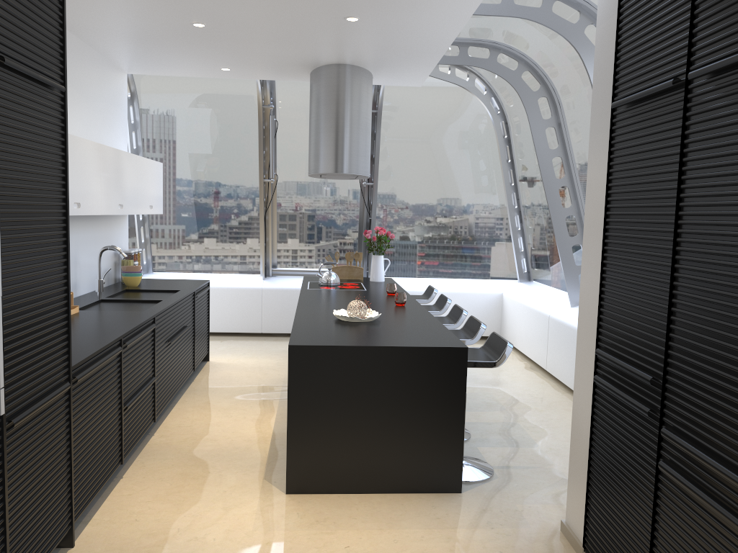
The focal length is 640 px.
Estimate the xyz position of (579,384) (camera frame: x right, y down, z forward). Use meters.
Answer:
(1.03, 0.53, 3.12)

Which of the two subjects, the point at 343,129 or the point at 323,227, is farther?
the point at 323,227

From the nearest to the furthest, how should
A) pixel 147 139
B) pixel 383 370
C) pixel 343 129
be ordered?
1. pixel 383 370
2. pixel 343 129
3. pixel 147 139

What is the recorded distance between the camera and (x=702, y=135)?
6.96 feet

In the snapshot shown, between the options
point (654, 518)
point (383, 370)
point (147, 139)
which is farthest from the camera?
point (147, 139)

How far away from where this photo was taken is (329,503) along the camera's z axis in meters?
3.50

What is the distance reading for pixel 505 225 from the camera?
8.42 m

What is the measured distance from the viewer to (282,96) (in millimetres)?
7566

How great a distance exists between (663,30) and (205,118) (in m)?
6.19

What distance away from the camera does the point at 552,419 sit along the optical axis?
5088mm

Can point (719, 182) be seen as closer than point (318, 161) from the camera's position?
Yes

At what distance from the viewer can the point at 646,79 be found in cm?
250

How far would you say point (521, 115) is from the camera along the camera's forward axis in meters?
7.30

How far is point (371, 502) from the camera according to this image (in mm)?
3534

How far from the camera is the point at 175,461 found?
13.2 feet

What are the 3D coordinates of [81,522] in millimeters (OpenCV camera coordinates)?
(-1448, 1238, 3214)

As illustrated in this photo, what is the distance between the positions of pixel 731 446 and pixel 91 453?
284 cm

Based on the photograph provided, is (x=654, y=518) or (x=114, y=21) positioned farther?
(x=114, y=21)

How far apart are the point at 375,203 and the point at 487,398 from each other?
11.1 feet

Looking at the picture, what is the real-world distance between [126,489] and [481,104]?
5955 mm

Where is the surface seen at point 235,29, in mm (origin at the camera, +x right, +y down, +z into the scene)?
(-977, -1809, 4670)

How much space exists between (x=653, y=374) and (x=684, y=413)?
0.25m

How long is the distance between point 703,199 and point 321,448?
2359 millimetres
